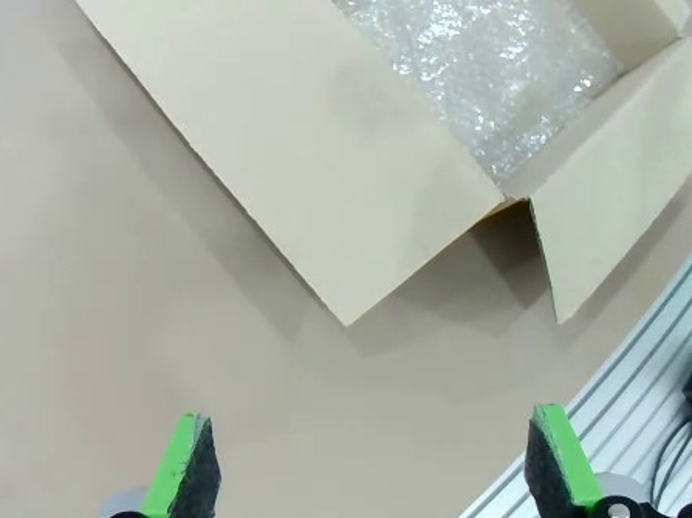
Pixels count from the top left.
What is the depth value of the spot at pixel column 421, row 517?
384 millimetres

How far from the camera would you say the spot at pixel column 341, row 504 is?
375 millimetres

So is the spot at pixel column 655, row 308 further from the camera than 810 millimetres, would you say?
no

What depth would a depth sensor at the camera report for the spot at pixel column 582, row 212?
351 millimetres

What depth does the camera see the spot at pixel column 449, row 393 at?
403 millimetres

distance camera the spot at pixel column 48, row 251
362 millimetres

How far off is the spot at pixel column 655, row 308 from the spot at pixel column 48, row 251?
655 millimetres

